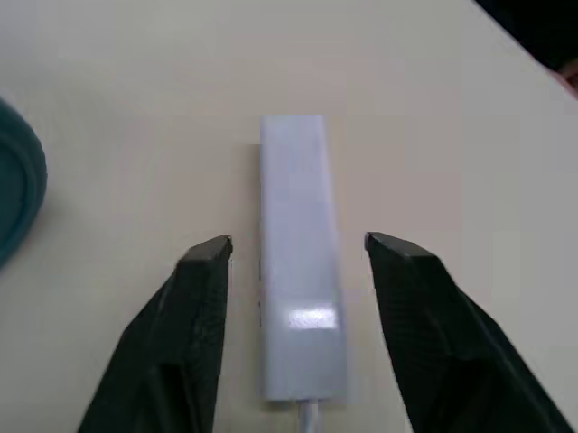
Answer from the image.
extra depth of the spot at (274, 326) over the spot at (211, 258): 2.5 centimetres
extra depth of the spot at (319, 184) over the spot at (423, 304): 5.9 centimetres
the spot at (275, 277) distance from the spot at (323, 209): 2.9 centimetres
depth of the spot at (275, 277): 10.9 centimetres
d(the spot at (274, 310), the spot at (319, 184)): 4.7 centimetres
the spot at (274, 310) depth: 10.4 centimetres
